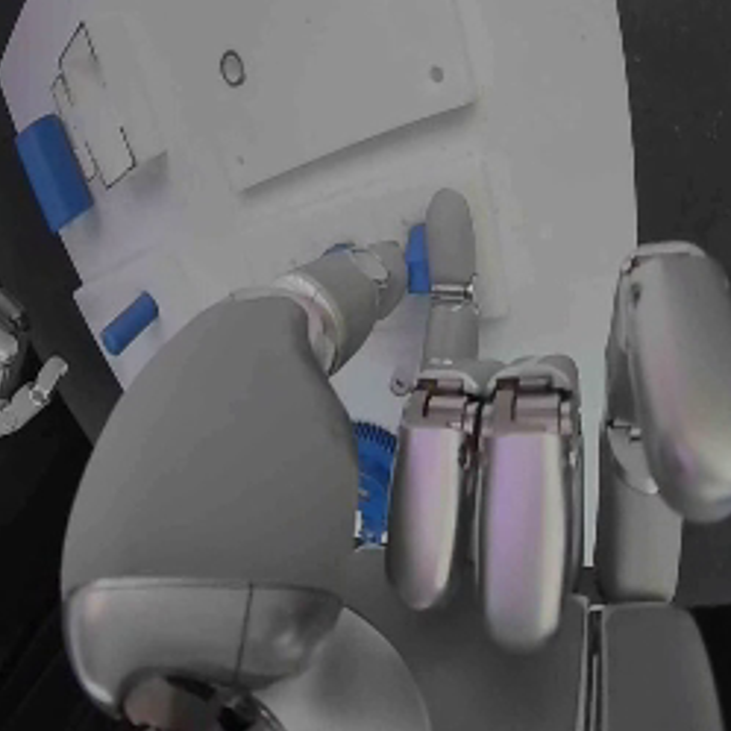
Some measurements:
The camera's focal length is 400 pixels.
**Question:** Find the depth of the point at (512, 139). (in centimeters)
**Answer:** 11.9 cm

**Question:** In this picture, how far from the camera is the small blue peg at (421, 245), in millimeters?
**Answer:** 137 mm

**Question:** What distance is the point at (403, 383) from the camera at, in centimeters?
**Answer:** 17.8 cm

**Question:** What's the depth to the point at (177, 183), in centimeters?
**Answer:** 19.0 cm

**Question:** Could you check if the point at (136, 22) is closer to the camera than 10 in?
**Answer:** Yes

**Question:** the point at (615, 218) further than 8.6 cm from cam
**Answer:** Yes

